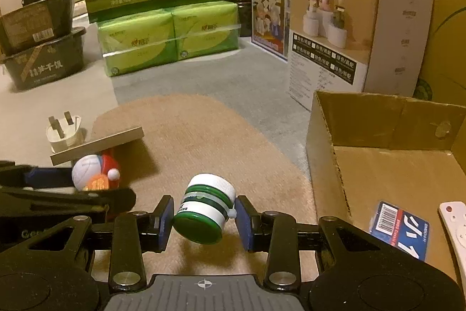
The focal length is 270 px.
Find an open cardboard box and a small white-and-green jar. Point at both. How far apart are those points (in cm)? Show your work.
Open cardboard box: pixel (322, 137), depth: about 18.5 cm
Small white-and-green jar: pixel (205, 212), depth: about 12.5 cm
Gap across the image: about 9.5 cm
Depth gap = 18.5 - 12.5 = 6.0 cm
Total distance = sqrt(gap across the image^2 + depth gap^2) = sqrt(9.5^2 + 6.0^2) = 11.2 cm
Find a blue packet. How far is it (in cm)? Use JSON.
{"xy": [401, 230], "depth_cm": 13.5}
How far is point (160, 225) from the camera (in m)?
0.101
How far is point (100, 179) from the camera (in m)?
0.195
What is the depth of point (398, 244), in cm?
12.7
